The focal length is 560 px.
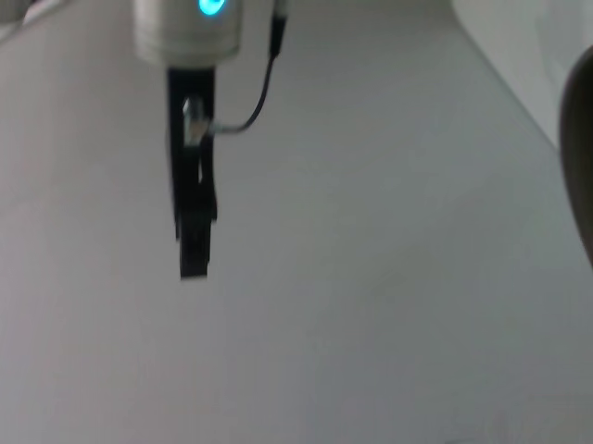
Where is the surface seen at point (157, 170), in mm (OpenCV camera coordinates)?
(-143, -58, 606)

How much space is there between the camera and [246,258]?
1.806ft

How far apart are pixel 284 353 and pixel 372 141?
24.0 centimetres

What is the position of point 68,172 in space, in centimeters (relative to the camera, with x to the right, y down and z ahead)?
(-24.1, -5.7, 61.8)

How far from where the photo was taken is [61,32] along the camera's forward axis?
0.707m

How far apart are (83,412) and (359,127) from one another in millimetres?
386

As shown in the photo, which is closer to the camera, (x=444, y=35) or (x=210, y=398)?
(x=210, y=398)

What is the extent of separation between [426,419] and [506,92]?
350 mm

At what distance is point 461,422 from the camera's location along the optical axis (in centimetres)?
46.5

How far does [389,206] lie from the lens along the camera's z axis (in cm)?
55.8

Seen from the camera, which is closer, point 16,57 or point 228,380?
point 228,380

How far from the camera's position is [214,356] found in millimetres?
513

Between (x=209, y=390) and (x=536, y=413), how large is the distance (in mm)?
272

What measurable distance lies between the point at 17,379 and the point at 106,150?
25.1 cm

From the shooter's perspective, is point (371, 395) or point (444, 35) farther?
point (444, 35)

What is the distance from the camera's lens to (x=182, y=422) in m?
0.492

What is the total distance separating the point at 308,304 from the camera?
1.719 feet

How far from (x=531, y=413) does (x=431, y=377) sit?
8.1cm

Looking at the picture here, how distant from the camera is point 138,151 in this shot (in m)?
0.619

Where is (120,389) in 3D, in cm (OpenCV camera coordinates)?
(-15.2, 14.9, 51.0)

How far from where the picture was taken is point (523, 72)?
566 mm
